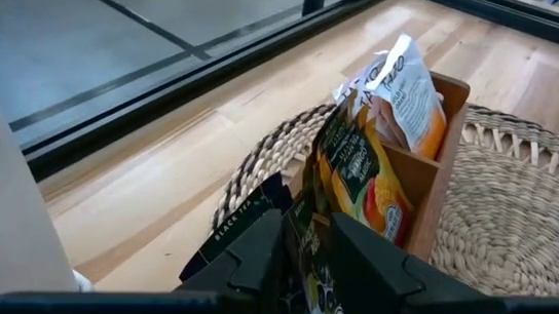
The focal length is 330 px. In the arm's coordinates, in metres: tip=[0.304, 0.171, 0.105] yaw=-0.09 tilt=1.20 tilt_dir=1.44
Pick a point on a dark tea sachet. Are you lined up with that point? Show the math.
Dark tea sachet: at (309, 275)
Spot straight below the gripper: (302, 272)
Gap right in the picture ≈ 0.003 m
Gap up in the picture ≈ 0.000 m
Picture right, in the arm's axes = (cos(yaw), sin(yaw)) = (cos(-0.09), sin(-0.09)) = (0.996, -0.090)
Picture up, in the arm's axes = (-sin(yaw), cos(yaw)) = (0.090, 0.996)
Move = gap right × picture right + gap up × picture up = 0.003 × (0.996, -0.090) + 0.000 × (0.090, 0.996) = (0.003, 0.000) m
New position = tip + move = (0.304, 0.171) + (0.003, 0.000) = (0.307, 0.171) m
Length of the move = √(0.003² + 0.000²) = 0.003 m
Lined up (within 0.02 m)? 0.003 < 0.02, so yes
